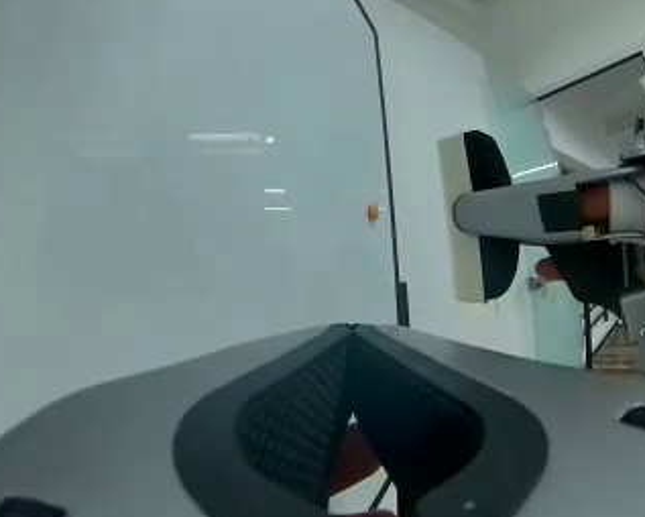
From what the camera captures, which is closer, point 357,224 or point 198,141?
point 198,141

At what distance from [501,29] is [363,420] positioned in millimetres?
3234

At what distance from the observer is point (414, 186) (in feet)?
3.786

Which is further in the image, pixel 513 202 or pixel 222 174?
pixel 222 174

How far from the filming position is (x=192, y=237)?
182 mm

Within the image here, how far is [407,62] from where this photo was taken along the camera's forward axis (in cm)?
120.9

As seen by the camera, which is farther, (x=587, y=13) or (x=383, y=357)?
(x=587, y=13)

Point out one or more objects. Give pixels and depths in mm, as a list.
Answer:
- eraser (493, 161): 174 mm

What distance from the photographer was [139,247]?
5.95 inches

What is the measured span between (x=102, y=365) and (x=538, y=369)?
16.9cm

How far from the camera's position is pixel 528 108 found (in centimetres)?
182.7

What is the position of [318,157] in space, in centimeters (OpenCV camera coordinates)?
(-0.6, -10.9, 32.2)

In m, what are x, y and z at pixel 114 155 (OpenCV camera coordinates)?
(-0.105, -0.045, 0.135)

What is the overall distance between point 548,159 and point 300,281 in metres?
2.495

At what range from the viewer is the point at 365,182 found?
450 mm

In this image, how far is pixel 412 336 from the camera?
102 millimetres

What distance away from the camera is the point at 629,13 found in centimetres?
118.7

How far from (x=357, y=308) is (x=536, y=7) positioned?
3.113 meters
